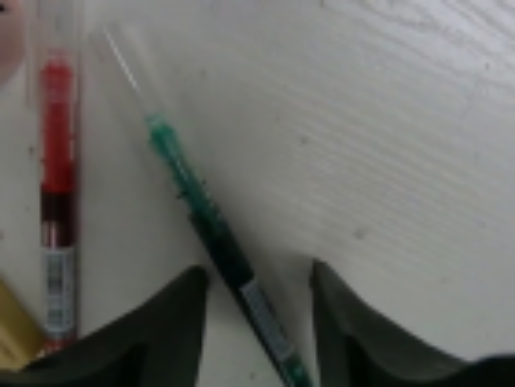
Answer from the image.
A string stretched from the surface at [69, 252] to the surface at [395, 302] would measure 10.8 centimeters.
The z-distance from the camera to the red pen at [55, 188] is 13.8 centimeters.
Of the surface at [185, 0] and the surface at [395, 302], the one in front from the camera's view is the surface at [185, 0].
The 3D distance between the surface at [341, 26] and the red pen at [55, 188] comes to 9.5 centimeters.
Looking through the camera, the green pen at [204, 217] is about 14.0 centimeters away.
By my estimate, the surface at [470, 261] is 14.7 centimeters from the camera.
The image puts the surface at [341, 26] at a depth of 13.0 centimeters.
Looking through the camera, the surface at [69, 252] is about 14.6 centimeters away.
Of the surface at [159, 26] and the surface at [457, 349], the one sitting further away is the surface at [457, 349].
